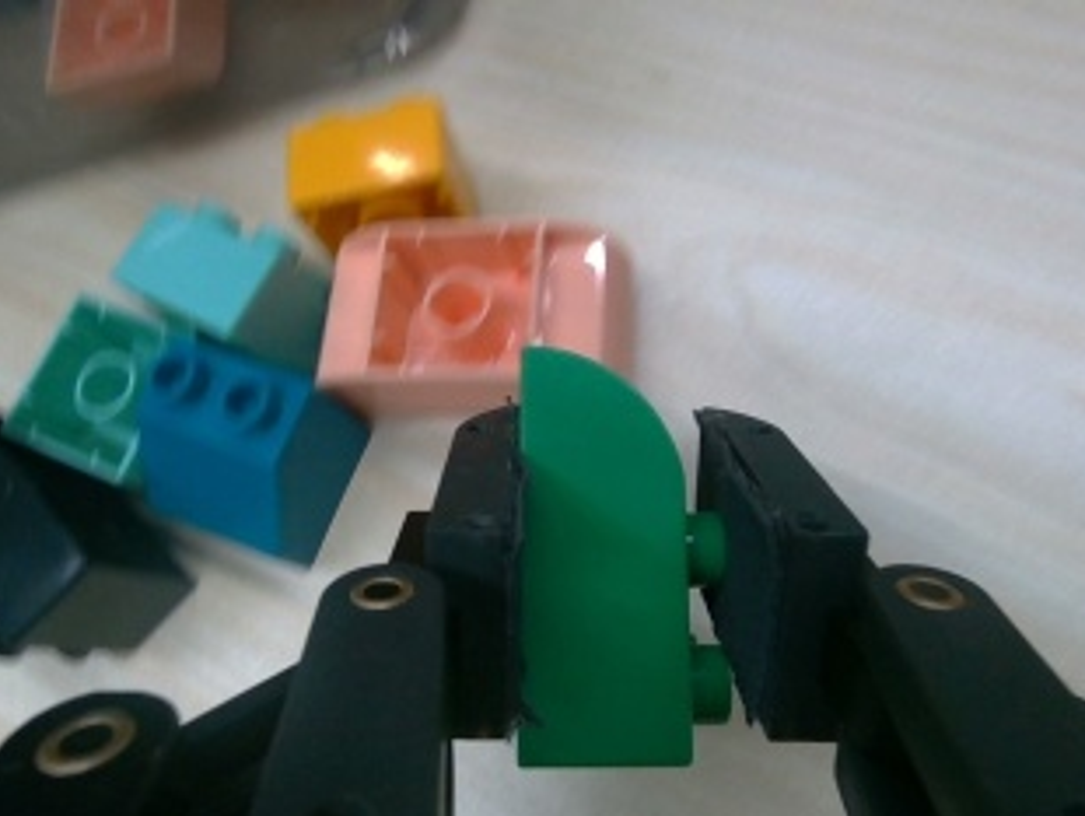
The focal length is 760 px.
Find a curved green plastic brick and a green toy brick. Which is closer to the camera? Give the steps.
Curved green plastic brick: at (607, 670), depth ~ 8.2 cm
Green toy brick: at (71, 418), depth ~ 15.6 cm
Compare the depths: 8.2 < 15.6
Closer: curved green plastic brick
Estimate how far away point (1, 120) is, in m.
0.208
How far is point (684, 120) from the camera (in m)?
0.174
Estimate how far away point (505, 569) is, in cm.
7.4
